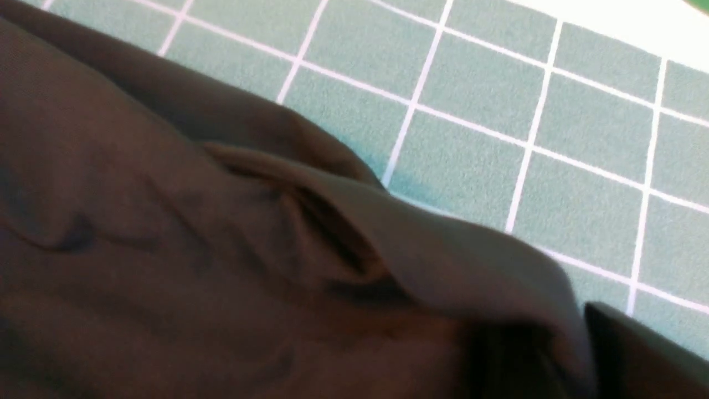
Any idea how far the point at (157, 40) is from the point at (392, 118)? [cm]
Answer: approx. 10 cm
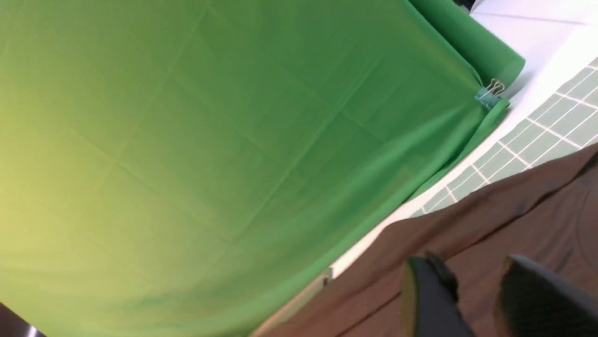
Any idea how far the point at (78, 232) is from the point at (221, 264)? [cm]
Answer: approx. 25 cm
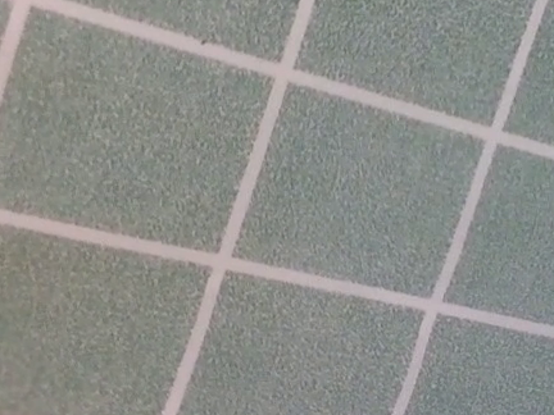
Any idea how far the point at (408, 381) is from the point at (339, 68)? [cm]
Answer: approx. 7 cm
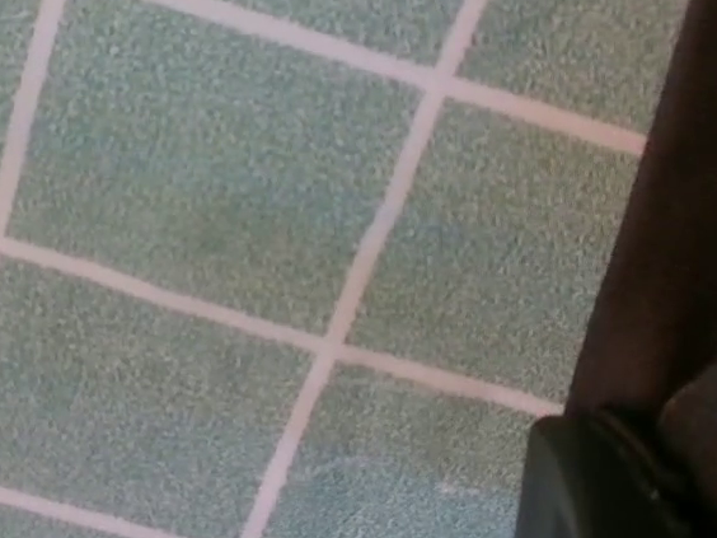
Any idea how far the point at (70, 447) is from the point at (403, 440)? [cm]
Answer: approx. 5 cm
